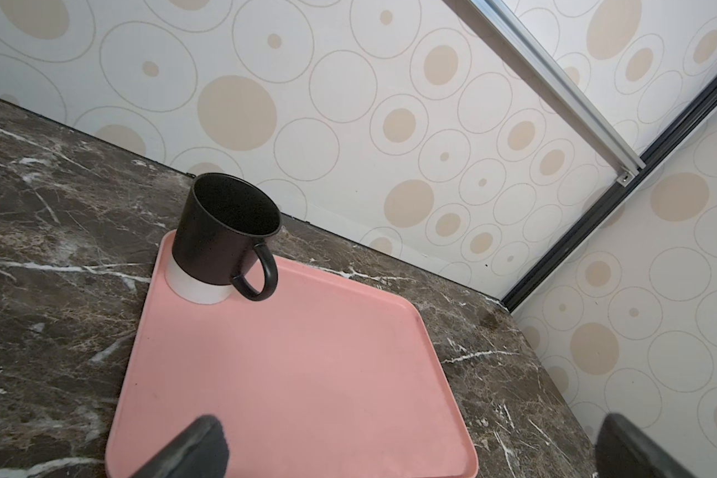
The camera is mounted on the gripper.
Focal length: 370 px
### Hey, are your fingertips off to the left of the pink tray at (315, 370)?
no

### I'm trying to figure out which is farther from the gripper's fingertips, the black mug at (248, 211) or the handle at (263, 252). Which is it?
the black mug

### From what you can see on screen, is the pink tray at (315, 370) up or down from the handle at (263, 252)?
down

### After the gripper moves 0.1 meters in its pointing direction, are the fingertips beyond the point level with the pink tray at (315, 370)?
no

